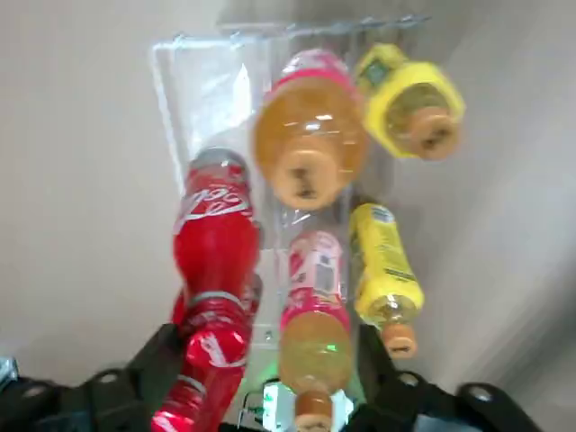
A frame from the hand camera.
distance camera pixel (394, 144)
approximately 25.4 cm
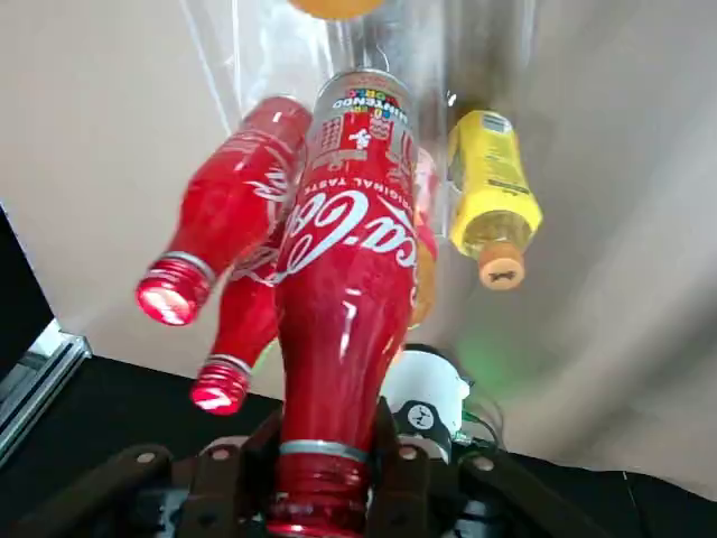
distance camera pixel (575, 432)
approximately 79.0 cm
